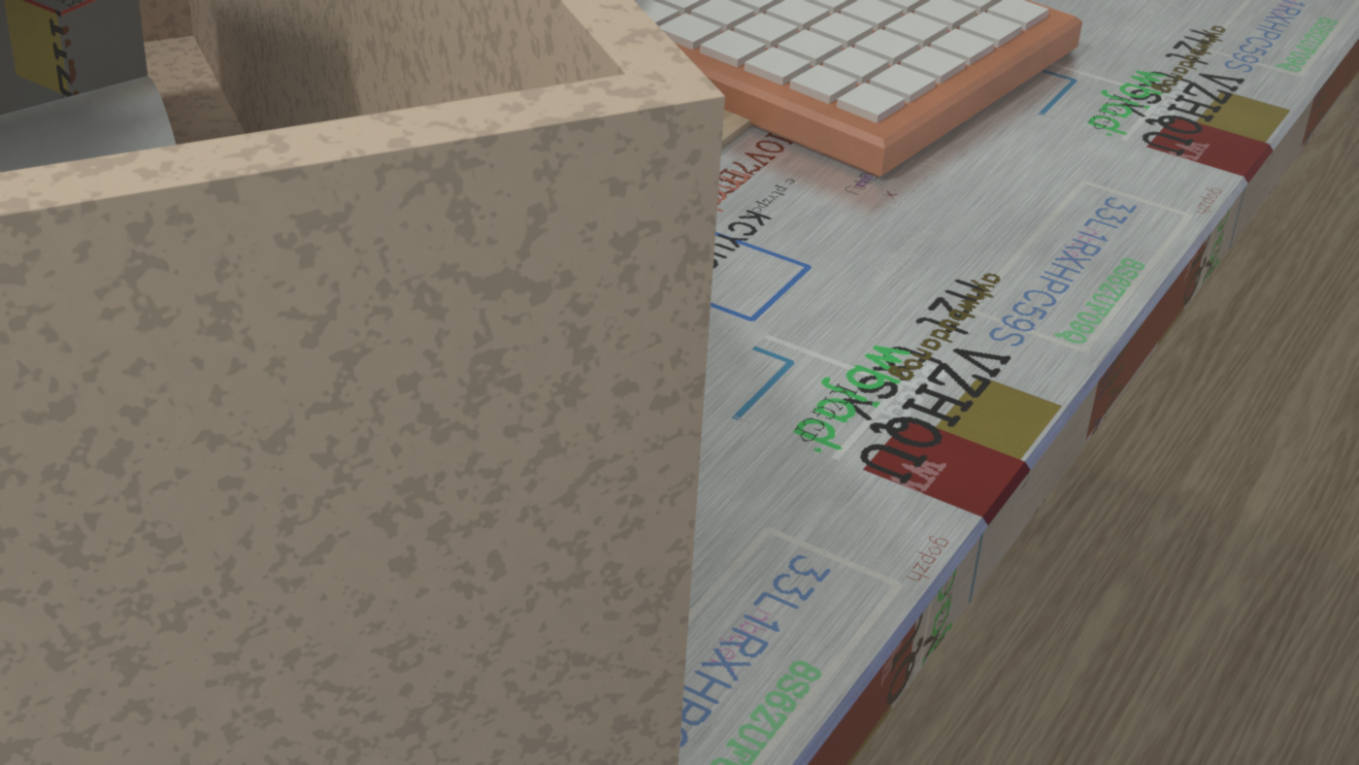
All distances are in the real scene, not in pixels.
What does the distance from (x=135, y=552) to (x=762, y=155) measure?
0.369 meters

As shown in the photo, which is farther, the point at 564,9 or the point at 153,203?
the point at 564,9

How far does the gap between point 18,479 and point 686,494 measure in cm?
11.5

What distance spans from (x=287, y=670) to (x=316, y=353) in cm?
6.4

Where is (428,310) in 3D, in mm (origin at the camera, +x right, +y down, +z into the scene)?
(-39, -11, 301)

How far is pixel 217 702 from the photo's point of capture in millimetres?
329

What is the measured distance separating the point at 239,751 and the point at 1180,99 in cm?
46.2

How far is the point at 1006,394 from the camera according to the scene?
0.538 m

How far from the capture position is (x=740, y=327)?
21.98 inches

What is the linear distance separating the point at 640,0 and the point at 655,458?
38.4 cm

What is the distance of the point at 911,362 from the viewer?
54.8 centimetres

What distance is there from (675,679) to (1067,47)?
403mm

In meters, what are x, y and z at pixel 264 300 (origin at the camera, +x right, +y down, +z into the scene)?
(-0.061, -0.012, 0.288)

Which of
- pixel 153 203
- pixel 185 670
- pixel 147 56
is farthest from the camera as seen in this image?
pixel 147 56

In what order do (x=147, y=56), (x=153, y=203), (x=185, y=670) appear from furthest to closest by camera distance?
(x=147, y=56) → (x=185, y=670) → (x=153, y=203)

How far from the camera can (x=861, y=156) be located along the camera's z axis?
2.070 feet

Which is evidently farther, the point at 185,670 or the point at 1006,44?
the point at 1006,44

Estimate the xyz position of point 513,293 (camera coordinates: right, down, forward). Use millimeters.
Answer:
(-26, -14, 306)

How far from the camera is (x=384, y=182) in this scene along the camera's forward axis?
285 mm

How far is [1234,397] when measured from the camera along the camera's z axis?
1887 millimetres

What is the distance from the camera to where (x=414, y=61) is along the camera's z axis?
42.0 cm

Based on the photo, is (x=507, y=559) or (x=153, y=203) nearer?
(x=153, y=203)

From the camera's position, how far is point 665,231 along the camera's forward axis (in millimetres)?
312
